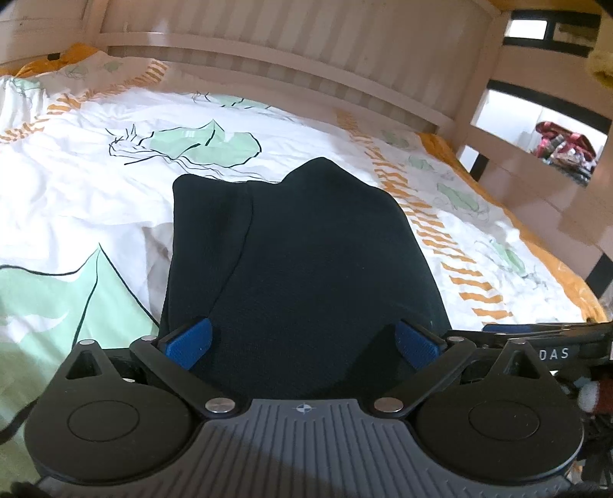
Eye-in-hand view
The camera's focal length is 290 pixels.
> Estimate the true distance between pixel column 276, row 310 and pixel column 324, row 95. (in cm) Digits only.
124.0
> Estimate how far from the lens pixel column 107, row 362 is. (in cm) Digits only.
6.9
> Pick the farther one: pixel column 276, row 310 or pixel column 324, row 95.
pixel column 324, row 95
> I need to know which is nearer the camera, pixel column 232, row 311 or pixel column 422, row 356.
pixel column 422, row 356
